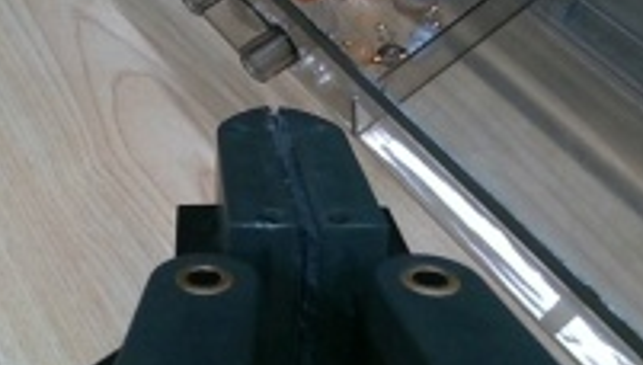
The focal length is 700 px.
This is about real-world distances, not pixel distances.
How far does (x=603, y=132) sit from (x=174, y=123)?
0.380ft

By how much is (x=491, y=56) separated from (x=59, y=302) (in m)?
0.138

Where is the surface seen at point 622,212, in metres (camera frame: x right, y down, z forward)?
(0.074, 0.007, 0.188)

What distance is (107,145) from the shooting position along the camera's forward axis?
0.621ft

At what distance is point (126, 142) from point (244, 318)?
0.134m

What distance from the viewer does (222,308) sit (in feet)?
0.225

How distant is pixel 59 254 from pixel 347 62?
9.2 centimetres

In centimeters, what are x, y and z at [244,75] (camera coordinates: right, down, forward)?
(-2.3, -3.2, 20.3)

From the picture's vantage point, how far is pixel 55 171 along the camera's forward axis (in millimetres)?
185

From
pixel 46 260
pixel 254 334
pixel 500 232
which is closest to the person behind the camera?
pixel 254 334

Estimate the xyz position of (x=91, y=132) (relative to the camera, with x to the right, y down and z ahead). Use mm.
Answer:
(-66, -14, 191)

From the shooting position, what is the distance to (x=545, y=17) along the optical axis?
0.213 metres

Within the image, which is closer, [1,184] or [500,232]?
[500,232]

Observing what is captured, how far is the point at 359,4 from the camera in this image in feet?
0.561

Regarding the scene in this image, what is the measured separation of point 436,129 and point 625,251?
0.175 feet

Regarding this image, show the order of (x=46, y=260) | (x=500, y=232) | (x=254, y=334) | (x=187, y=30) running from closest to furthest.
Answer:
(x=254, y=334), (x=500, y=232), (x=46, y=260), (x=187, y=30)

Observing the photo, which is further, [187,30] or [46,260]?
[187,30]

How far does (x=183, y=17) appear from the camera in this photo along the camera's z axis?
211 millimetres

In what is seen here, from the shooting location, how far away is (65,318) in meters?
0.168

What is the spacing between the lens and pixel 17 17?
20.9 cm

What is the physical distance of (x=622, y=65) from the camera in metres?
0.205

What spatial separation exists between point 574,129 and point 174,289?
153 millimetres

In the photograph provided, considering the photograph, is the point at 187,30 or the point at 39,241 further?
the point at 187,30
